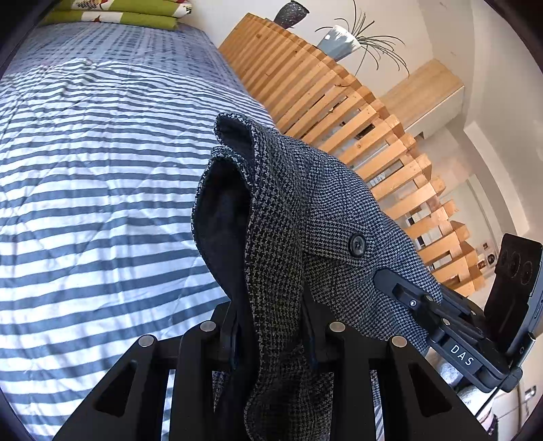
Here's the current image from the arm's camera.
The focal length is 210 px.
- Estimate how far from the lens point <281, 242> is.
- The camera is separated from point <281, 242> by 8.6 cm.
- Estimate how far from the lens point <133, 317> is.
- The camera is separated from point <133, 317> by 12.8 cm.
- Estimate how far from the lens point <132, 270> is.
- The camera is separated from point <132, 270> by 14.5 cm.
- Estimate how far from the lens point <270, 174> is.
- The camera is separated from point <270, 174> by 8.4 cm.
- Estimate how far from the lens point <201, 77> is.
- The camera is separated from point <201, 77> by 40.0 cm.
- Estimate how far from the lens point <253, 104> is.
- The camera is separated from point <253, 104> by 48.1 cm.
